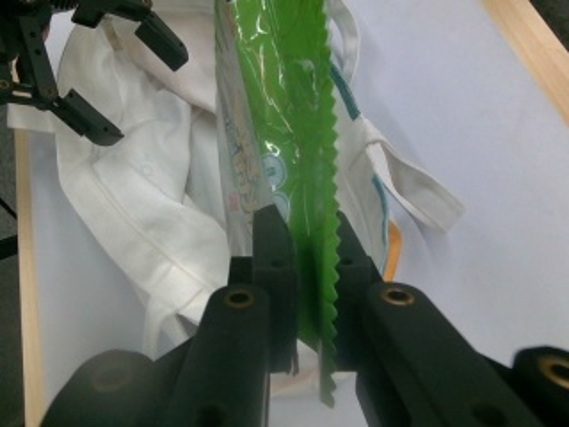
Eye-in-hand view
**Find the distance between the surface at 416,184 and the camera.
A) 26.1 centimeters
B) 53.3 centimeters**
A) 26.1 centimeters

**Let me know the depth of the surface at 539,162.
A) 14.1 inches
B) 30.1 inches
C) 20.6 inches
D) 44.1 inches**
A) 14.1 inches

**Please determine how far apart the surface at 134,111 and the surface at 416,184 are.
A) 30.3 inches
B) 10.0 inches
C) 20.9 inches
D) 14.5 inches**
B) 10.0 inches

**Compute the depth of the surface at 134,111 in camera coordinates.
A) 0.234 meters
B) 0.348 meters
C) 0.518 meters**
B) 0.348 meters

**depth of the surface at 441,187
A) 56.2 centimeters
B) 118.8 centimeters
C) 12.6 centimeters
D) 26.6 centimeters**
D) 26.6 centimeters

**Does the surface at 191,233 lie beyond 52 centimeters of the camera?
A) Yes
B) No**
B) No

